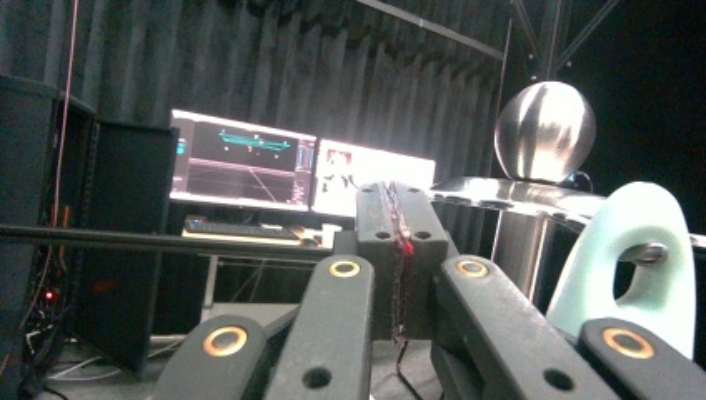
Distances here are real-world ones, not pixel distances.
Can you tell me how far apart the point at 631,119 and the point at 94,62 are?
7.005 ft

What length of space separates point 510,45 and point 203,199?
4.528ft

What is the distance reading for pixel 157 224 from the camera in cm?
141.0

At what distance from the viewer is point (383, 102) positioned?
217.2 cm

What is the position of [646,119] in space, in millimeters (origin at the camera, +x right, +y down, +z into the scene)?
(952, -263, 1160)

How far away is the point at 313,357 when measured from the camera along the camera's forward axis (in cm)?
5.2

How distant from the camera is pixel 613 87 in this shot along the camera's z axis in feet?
4.113

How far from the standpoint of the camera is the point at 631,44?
47.89 inches

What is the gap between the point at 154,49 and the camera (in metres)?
1.685

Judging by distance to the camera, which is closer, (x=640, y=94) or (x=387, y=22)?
(x=640, y=94)

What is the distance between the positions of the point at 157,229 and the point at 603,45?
5.921ft

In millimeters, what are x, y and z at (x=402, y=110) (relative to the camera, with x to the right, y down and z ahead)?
(302, -551, 2224)

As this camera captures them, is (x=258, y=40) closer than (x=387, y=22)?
Yes

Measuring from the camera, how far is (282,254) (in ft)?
3.481

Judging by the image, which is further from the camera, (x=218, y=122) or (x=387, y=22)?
(x=387, y=22)

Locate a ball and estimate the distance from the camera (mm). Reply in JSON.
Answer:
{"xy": [546, 129], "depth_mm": 120}

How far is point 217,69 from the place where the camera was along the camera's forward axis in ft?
5.908

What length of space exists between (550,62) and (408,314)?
1.604m
